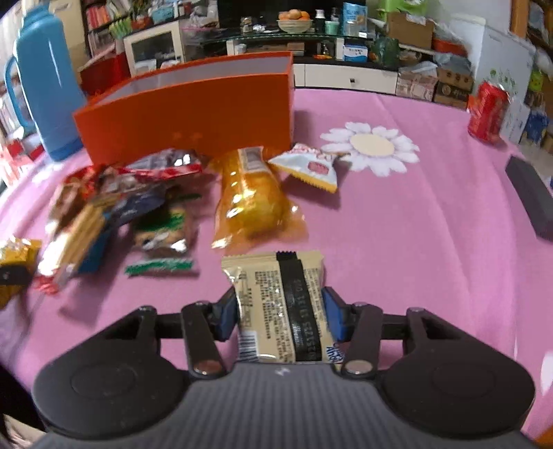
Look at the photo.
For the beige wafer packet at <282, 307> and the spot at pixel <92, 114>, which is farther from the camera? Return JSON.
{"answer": "spot at pixel <92, 114>"}
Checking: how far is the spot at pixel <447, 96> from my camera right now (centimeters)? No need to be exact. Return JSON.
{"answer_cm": 123}
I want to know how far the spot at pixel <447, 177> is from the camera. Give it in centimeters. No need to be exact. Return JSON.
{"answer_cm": 26}
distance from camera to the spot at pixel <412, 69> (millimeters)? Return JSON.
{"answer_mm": 1183}
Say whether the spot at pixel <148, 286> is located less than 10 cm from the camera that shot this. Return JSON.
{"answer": false}
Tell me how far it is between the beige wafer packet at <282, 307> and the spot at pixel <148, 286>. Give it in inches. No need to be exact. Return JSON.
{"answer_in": 5}
